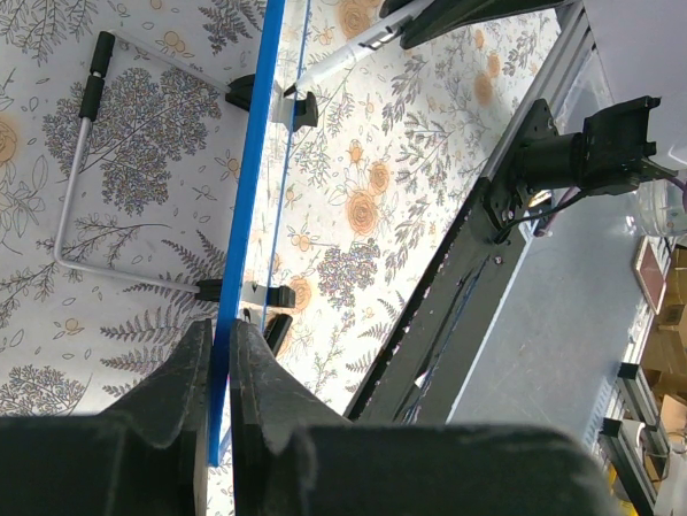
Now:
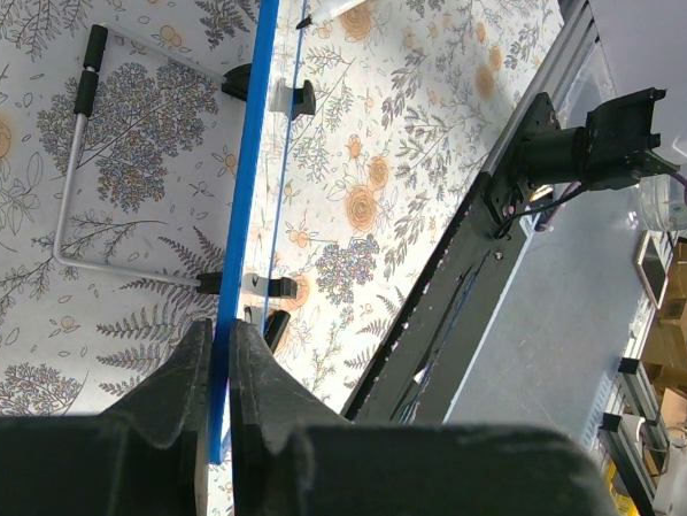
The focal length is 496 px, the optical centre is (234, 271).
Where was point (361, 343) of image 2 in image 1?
[362, 346]
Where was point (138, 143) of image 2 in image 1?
[142, 147]
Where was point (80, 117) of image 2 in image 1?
[85, 121]
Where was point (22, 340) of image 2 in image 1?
[26, 342]
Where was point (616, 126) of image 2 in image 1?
[613, 134]
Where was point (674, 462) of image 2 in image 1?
[675, 468]
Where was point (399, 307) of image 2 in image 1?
[400, 311]
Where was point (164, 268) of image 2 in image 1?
[167, 271]
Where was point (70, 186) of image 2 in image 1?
[73, 189]
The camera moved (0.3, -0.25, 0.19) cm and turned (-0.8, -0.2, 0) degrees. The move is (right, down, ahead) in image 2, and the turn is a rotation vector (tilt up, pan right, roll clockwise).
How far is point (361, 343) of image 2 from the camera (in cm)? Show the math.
In image 1: (362, 346)
Lens distortion: small
Without the rotation = (362, 346) rotated by (0.8, 0.2, 0) degrees = (364, 339)
Parallax in y = 339 - 343 = -4 px, too small to triangulate
Depth: about 45.4 cm
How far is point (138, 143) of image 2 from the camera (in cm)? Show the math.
In image 1: (142, 147)
Lens distortion: small
Without the rotation = (142, 147) rotated by (0.8, 0.2, 0) degrees = (143, 140)
Parallax in x = 143 - 138 = 5 px, too small to triangulate
Depth: about 32.3 cm
